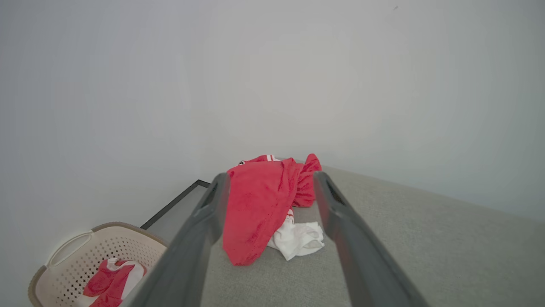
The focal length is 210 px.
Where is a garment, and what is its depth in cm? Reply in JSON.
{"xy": [298, 238], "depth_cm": 27.8}
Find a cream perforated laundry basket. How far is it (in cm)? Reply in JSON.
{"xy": [118, 240], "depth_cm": 57.5}
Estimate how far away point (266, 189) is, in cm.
31.1
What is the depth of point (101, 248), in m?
0.551
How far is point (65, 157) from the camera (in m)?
0.470
